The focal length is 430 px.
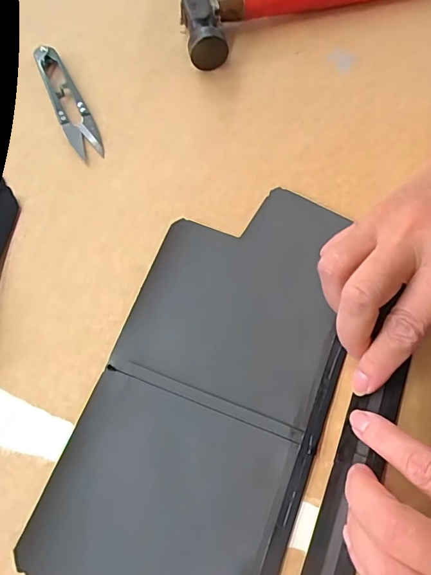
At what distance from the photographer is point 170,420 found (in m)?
0.249

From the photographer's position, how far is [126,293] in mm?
270

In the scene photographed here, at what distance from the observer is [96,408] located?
0.250m

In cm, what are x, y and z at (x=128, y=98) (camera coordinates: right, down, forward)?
(-6.5, -14.2, 32.1)

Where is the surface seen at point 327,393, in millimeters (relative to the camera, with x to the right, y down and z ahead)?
(65, 61, 247)

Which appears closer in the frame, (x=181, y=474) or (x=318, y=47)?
(x=181, y=474)

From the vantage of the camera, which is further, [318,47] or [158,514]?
[318,47]

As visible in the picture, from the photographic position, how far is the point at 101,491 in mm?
240

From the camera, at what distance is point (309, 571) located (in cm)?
22.1

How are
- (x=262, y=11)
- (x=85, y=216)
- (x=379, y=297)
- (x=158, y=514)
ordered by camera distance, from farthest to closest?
(x=262, y=11), (x=85, y=216), (x=158, y=514), (x=379, y=297)

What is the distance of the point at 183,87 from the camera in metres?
0.323

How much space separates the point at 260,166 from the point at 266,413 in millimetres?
166

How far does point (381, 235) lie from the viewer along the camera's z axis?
225 mm

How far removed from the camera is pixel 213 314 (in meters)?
0.269

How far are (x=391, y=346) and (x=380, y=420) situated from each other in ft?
0.132

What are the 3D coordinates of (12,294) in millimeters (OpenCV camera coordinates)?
(-129, 5, 272)

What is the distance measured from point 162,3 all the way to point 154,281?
0.803ft

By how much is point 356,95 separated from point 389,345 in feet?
0.638

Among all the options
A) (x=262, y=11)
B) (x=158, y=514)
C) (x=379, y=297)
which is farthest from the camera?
(x=262, y=11)

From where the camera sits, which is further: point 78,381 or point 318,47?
point 318,47

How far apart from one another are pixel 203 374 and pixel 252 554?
0.097 metres

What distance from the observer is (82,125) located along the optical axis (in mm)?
309

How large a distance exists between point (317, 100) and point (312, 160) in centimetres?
5.1
